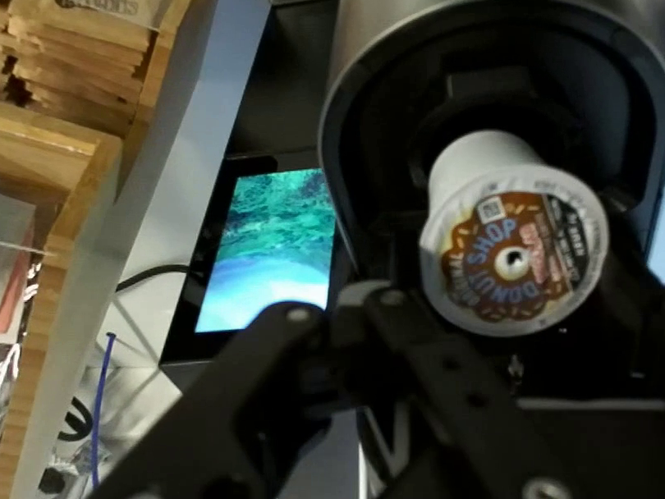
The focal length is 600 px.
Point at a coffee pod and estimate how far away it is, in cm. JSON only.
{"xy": [515, 229], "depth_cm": 15.4}
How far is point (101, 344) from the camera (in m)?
0.838
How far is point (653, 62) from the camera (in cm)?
17.6
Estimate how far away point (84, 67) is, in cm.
31.5
